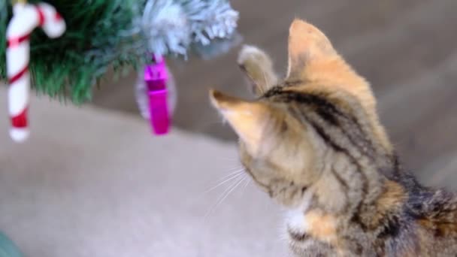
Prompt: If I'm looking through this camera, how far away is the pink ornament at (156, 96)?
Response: 63.7 centimeters

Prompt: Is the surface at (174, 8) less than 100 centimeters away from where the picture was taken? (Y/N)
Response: Y

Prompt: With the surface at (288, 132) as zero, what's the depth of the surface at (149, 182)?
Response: 33.8 centimeters

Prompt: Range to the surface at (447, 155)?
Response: 95.4 centimeters

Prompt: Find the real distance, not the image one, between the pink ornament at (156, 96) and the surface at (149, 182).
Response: 27.7 centimeters

